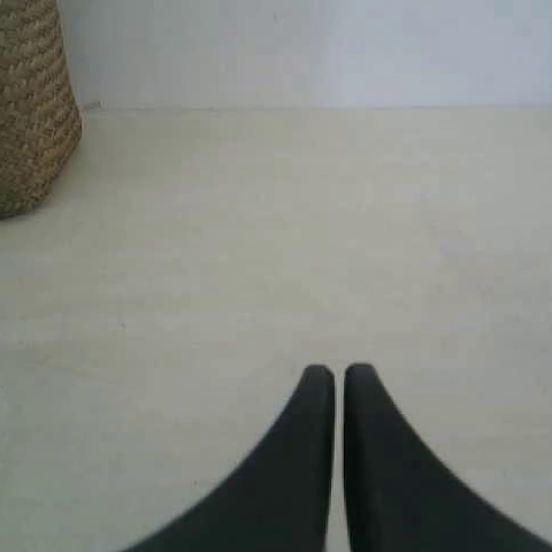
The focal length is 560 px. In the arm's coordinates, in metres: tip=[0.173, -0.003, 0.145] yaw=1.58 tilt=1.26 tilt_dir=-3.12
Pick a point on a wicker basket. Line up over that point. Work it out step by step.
Wicker basket: pixel (20, 115)
Going straight down, the gripper lands: below the image
Offset right in the image ≈ -0.247 m
Offset up in the image ≈ 0.334 m
Image right, in the arm's axes = (cos(yaw), sin(yaw)) = (cos(1.58), sin(1.58)) = (-0.009, 1.000)
Image up, in the arm's axes = (-sin(yaw), cos(yaw)) = (-1.000, -0.009)
Move = offset right × image right + offset up × image up = -0.247 × (-0.009, 1.000) + 0.334 × (-1.000, -0.009) = (-0.332, -0.250) m
Target = tip + move = (0.173, -0.003) + (-0.332, -0.250) = (-0.159, -0.253) m
Distance to move = √((-0.332)² + (-0.250)²) = 0.416 m
Already lined up (within 0.02 m)? 0.416 ≥ 0.02, so no
